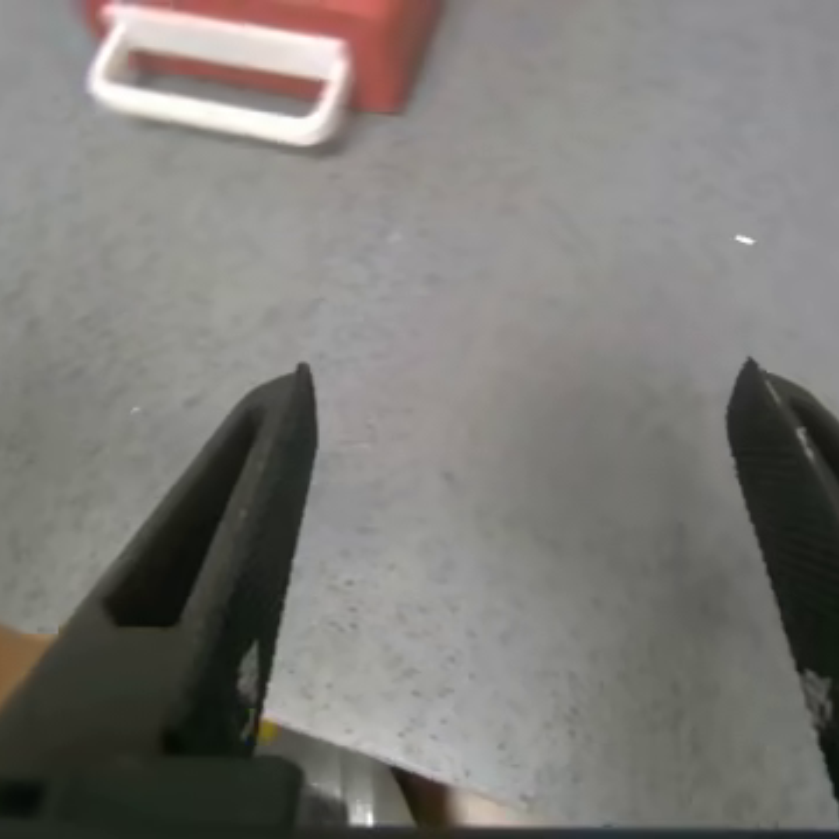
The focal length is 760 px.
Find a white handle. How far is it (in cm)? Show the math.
Pixel: (185, 113)
Endpoints: (97, 56), (348, 97)
Apparent span = sqrt((348 - 97)**2 + (97 - 56)**2) = 254 px
Actual span ~ 15.4 cm
Distance from the camera = focal length * actual span / apparent span = 760 * 15.4 / 254 = 46.1 cm
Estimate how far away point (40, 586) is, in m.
0.395
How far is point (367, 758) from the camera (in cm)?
36.5
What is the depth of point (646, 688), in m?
0.363
